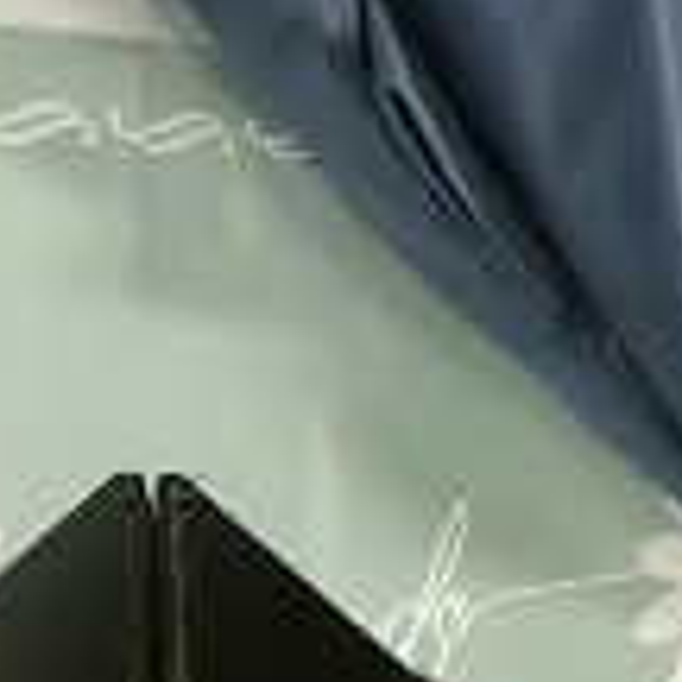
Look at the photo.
Please determine whether the surface at (325, 224) is closer to the camera than the surface at (672, 533). Yes or no? Yes
Estimate depth: the surface at (344, 552). (in mm) 360 mm
Has the surface at (382, 47) got more than 600 mm of space between it and the camera? Yes or no? No
